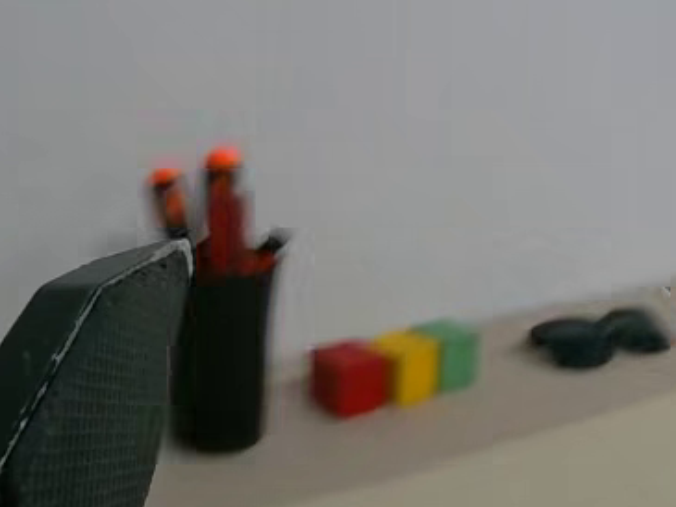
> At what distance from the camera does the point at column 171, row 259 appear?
3.8 inches
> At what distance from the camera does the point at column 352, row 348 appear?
21.3 inches
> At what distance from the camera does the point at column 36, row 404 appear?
2.5 inches
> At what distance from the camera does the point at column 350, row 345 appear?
21.5 inches
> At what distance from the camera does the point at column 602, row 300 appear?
30.0 inches
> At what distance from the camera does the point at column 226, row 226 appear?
16.9 inches
